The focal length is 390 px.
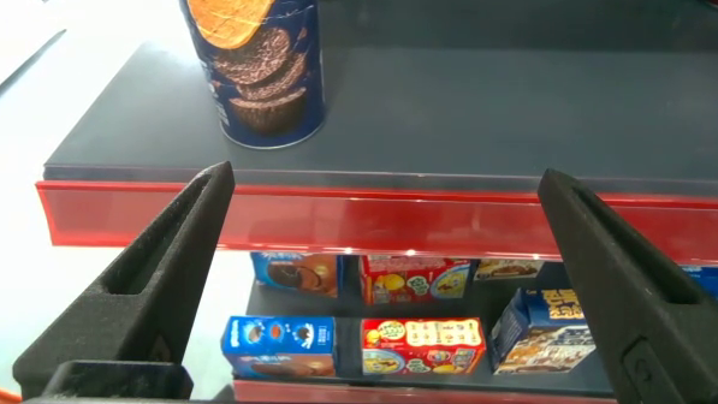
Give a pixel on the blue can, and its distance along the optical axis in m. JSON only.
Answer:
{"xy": [259, 53], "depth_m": 0.189}

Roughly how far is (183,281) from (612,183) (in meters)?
0.22

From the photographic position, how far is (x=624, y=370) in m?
0.09

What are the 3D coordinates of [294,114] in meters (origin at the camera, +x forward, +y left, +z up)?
(0.219, 0.036, 0.049)

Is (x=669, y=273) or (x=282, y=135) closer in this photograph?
(x=669, y=273)

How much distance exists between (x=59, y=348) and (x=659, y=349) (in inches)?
4.40

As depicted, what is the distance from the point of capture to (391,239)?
0.22 meters

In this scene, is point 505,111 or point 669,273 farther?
point 505,111

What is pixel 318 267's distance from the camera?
55.6 cm

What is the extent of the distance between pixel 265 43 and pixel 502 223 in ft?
0.50

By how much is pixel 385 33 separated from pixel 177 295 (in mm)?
286

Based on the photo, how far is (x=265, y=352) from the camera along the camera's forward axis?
1.521 feet

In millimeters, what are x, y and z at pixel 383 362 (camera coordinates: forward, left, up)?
(484, -30, -198)

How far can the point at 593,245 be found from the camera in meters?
0.10

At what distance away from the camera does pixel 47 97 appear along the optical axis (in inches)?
74.13

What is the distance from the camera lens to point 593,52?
0.974 feet

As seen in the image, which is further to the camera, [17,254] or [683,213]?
[17,254]

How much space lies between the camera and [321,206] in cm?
21.5
